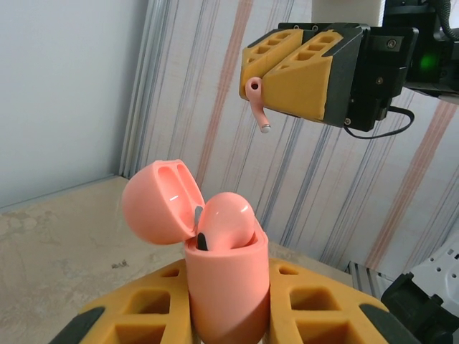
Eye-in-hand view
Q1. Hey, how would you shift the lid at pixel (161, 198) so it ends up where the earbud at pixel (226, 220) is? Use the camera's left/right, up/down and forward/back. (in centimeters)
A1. right: 1.5 cm, down: 0.6 cm, forward: 0.4 cm

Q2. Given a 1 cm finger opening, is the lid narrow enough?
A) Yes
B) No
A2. B

